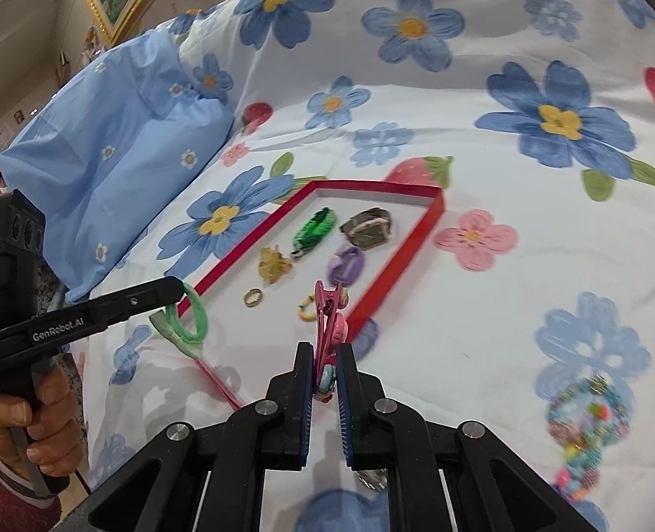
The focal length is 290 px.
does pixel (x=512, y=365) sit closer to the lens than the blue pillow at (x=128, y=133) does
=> yes
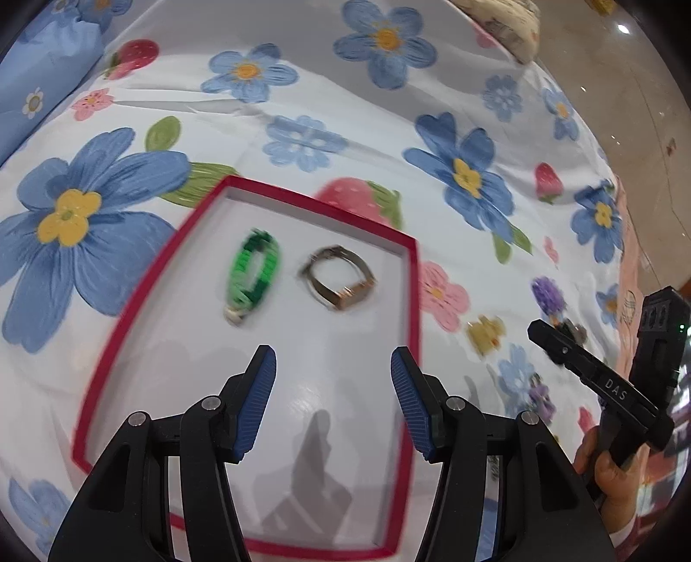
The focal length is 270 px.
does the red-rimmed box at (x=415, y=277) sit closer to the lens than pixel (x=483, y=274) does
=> yes
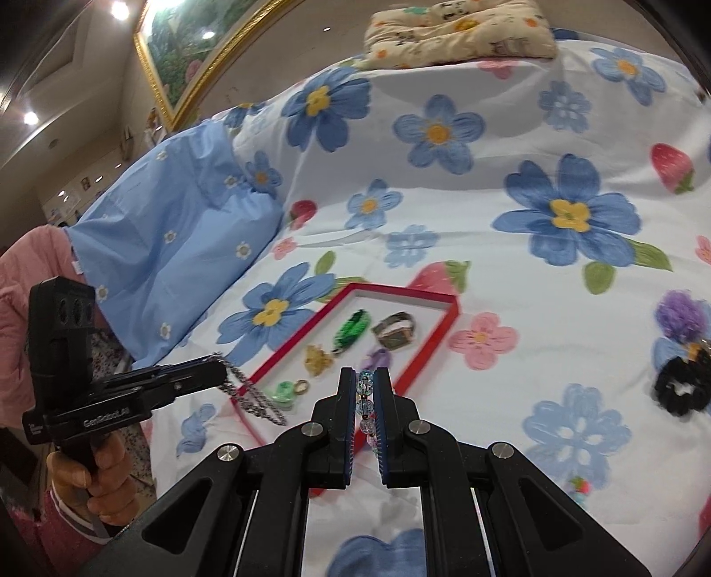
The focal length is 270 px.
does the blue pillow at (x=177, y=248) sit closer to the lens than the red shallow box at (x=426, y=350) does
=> no
